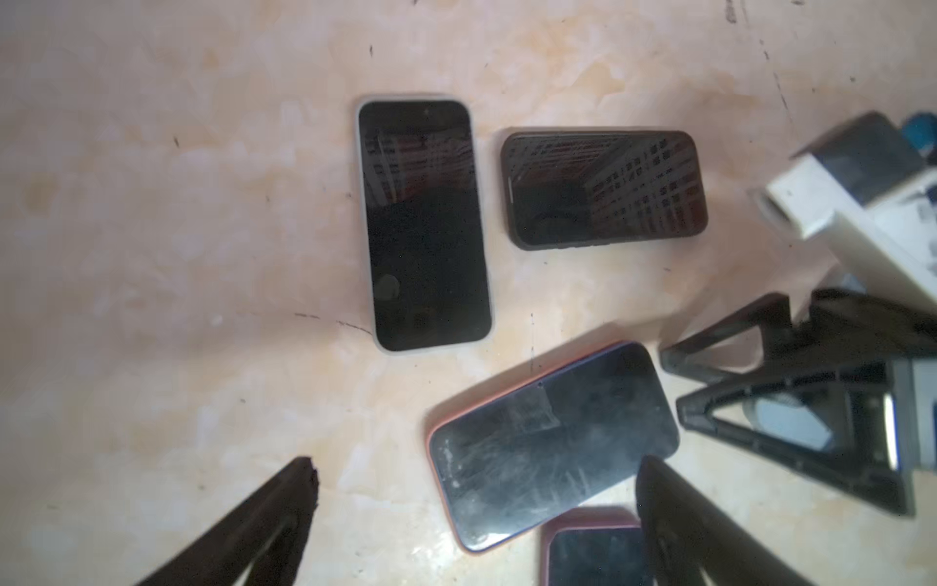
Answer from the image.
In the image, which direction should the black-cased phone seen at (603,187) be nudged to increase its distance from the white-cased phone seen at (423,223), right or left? right
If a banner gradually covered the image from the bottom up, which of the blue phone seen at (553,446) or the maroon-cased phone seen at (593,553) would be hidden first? the maroon-cased phone
